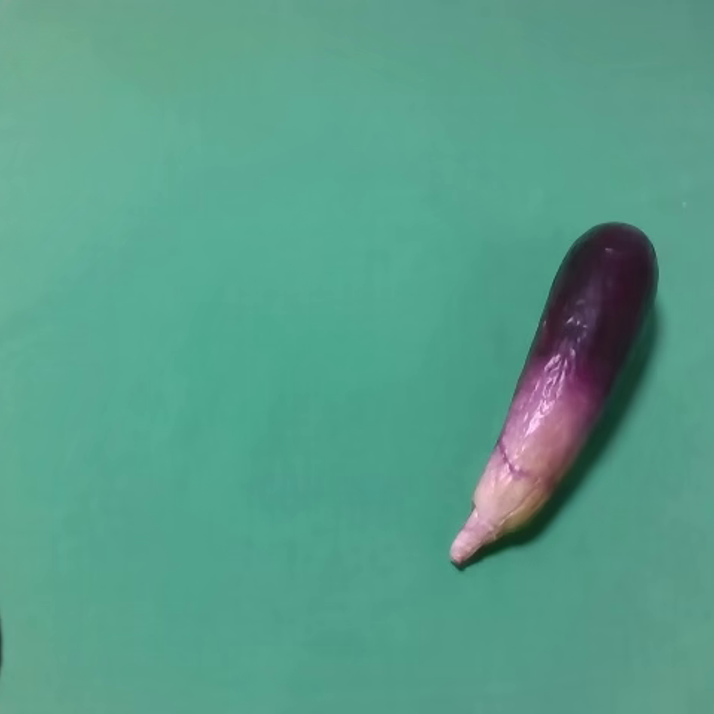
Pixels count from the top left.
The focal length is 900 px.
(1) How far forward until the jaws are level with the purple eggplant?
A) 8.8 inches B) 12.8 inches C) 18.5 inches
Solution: A
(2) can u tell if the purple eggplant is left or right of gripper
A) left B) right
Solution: B
